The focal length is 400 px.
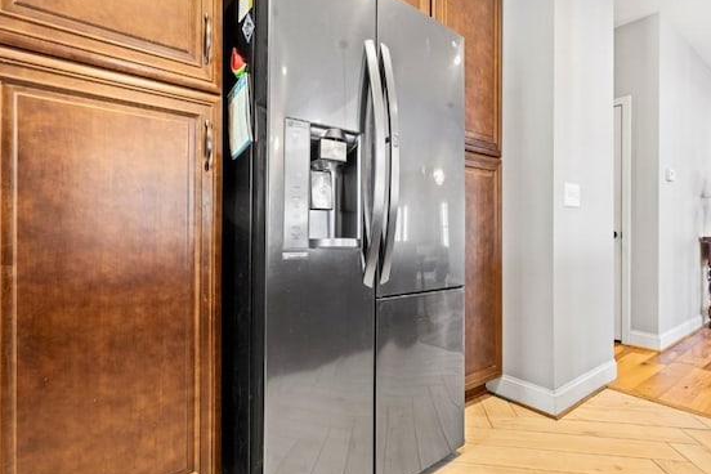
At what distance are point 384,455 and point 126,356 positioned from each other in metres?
0.84

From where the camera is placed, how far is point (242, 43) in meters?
1.20

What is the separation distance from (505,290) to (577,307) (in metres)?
0.37

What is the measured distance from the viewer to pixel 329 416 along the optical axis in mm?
1166

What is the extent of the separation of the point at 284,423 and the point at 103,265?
0.63m

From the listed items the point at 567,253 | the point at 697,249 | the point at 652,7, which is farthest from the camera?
the point at 697,249

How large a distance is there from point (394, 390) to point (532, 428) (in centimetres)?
93

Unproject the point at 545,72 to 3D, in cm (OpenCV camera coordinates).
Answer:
(93, -81, 202)

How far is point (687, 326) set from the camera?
354 cm

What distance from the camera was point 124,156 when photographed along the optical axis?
103 cm

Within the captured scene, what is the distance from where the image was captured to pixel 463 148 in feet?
5.21

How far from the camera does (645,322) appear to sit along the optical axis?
3171 millimetres

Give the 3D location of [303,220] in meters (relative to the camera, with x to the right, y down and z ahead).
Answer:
(-0.15, -0.05, 1.13)

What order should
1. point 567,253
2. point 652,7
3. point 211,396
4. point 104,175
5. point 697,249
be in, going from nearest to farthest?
point 104,175 → point 211,396 → point 567,253 → point 652,7 → point 697,249

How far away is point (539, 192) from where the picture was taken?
2037mm

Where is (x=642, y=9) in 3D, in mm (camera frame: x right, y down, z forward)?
(2136, -1698, 3087)

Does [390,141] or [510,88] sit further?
[510,88]

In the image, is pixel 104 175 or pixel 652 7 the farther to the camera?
pixel 652 7

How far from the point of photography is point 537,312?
2047 mm

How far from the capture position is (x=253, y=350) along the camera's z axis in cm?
110

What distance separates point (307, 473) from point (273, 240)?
67 cm

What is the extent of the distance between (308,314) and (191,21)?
91 cm

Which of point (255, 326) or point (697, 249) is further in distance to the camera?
point (697, 249)
